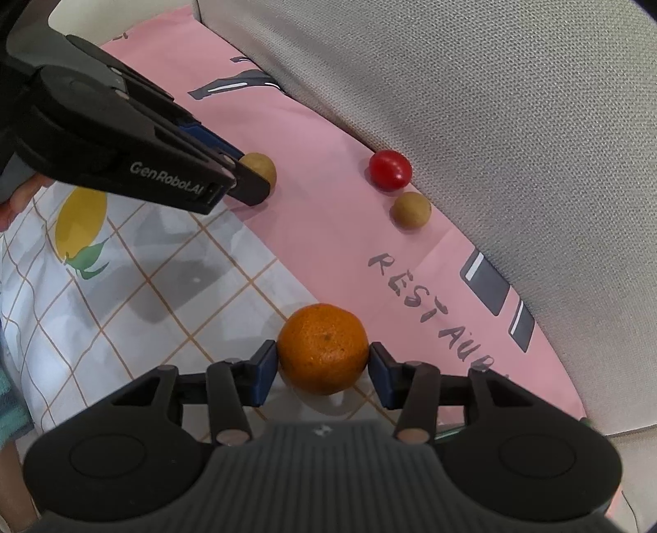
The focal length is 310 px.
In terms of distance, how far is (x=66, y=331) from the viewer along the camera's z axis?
0.496ft

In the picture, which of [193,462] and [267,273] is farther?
[267,273]

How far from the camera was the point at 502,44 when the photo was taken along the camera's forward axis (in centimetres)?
12.4

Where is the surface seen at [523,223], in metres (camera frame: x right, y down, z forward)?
(0.138, -0.040, 0.183)

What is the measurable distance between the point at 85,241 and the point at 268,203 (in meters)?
0.137

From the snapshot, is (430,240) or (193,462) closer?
(193,462)

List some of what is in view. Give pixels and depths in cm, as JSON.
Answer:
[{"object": "orange", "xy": [323, 349], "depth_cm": 12.7}, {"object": "checked cloth", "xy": [123, 295], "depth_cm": 16.4}]

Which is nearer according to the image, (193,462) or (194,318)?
(193,462)

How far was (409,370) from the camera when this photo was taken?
0.323 feet

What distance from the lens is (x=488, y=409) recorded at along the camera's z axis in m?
0.064

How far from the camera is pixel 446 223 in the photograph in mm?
217

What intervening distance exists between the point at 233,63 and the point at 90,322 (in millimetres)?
265

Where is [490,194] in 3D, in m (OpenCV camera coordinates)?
(0.114, -0.060, 0.190)

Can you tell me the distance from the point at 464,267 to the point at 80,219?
28.1cm

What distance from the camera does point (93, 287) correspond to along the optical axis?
0.162m

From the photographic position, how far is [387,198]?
8.44 inches

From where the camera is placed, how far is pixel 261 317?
17.1 centimetres

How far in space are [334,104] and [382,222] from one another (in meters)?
0.116
